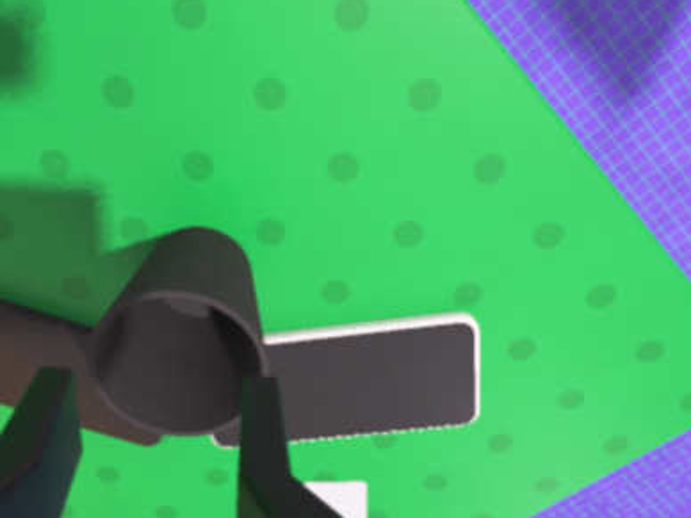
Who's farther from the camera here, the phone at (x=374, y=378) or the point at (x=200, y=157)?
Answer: Measured from the camera, the farther of the phone at (x=374, y=378) and the point at (x=200, y=157) is the phone at (x=374, y=378).
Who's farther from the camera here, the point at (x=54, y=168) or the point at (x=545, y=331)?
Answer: Measured from the camera, the farther of the point at (x=54, y=168) and the point at (x=545, y=331) is the point at (x=545, y=331).
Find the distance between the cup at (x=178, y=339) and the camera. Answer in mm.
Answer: From the lens, the cup at (x=178, y=339) is about 365 millimeters away.
